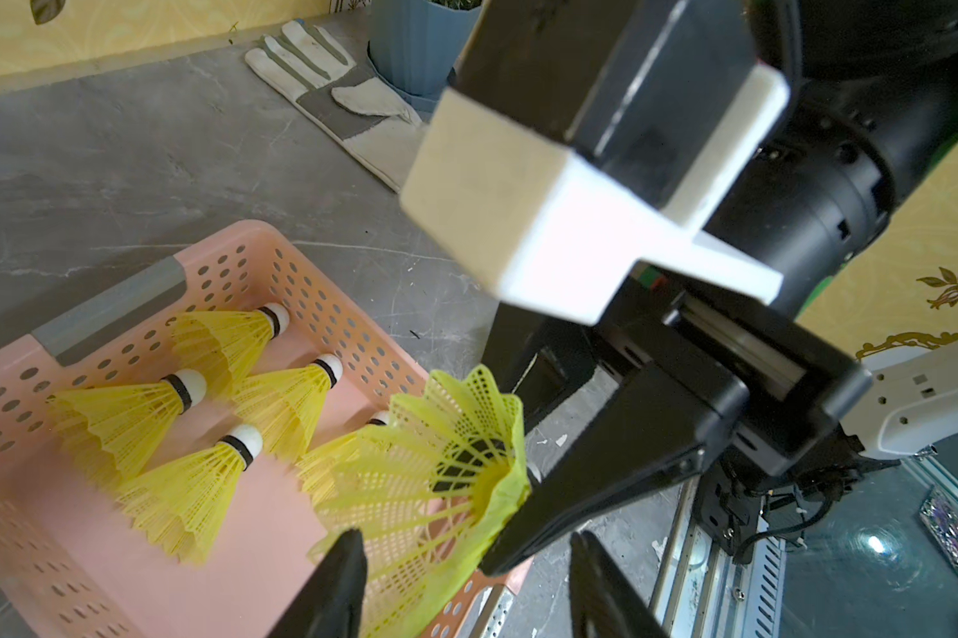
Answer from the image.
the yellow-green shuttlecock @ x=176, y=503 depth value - 23.9 centimetres.
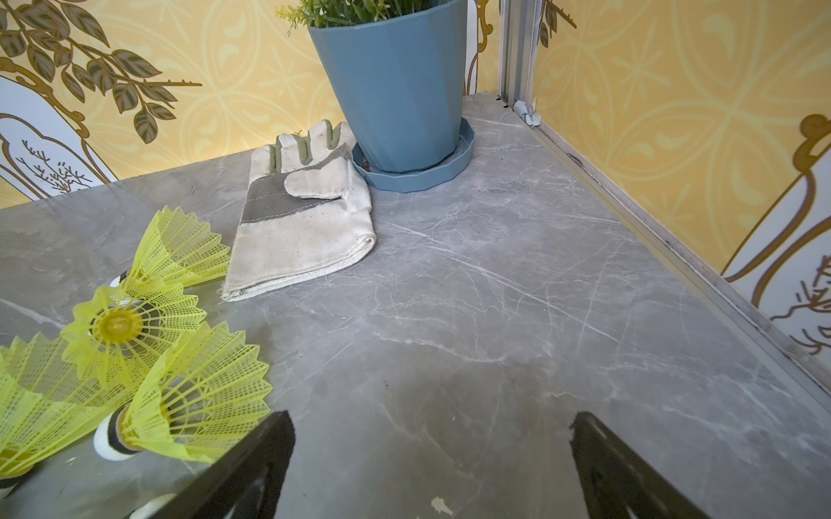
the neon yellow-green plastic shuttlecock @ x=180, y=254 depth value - 22.3 centimetres.
